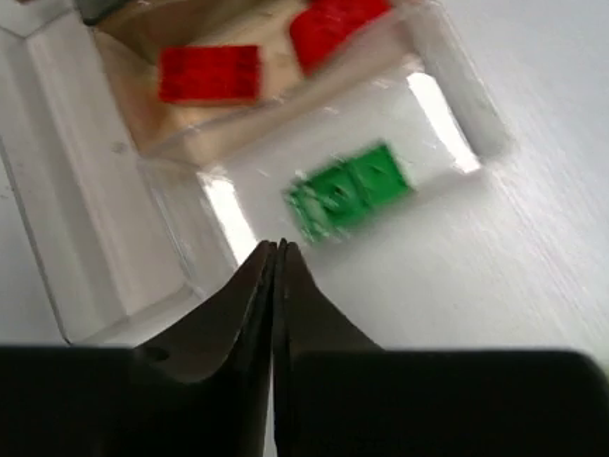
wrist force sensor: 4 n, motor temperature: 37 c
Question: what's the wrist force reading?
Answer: 4 n

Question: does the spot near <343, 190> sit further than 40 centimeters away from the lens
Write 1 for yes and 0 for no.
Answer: 0

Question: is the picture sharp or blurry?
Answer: pretty blurry

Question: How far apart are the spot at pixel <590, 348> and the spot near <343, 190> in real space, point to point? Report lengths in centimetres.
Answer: 14.7 centimeters

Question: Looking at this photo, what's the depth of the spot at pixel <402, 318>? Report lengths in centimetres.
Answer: 30.3 centimeters

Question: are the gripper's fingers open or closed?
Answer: closed

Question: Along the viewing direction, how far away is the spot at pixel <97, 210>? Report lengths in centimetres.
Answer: 35.3 centimeters

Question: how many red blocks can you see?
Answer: two

